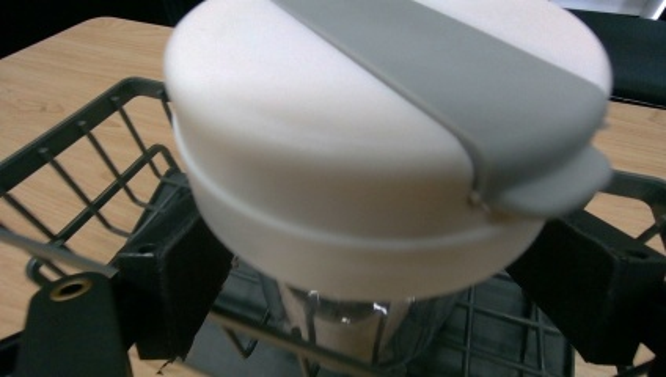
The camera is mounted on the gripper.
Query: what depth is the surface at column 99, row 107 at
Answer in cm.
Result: Estimated at 15.4 centimetres.
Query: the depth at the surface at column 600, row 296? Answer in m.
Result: It's 0.065 metres away.
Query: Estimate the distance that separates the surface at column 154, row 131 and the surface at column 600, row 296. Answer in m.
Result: Estimated: 0.328 metres.
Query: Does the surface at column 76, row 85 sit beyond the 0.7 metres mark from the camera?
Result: nope
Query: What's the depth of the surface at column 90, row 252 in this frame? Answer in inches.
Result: The depth is 8.7 inches.
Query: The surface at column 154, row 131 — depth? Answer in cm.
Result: That's 30.5 centimetres.
